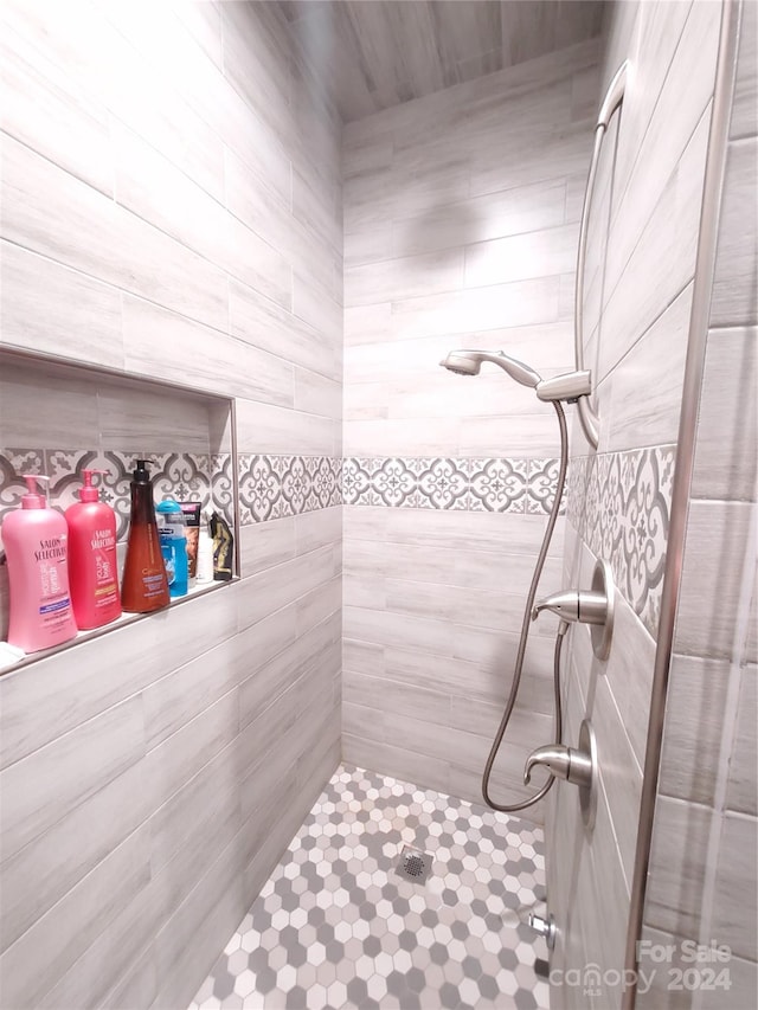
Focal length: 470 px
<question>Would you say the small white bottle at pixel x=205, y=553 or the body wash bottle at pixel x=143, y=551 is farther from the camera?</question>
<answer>The small white bottle</answer>
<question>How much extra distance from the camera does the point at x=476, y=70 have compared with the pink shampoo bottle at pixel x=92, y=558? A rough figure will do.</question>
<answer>17 inches</answer>
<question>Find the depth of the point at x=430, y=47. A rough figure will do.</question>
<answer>43 inches</answer>
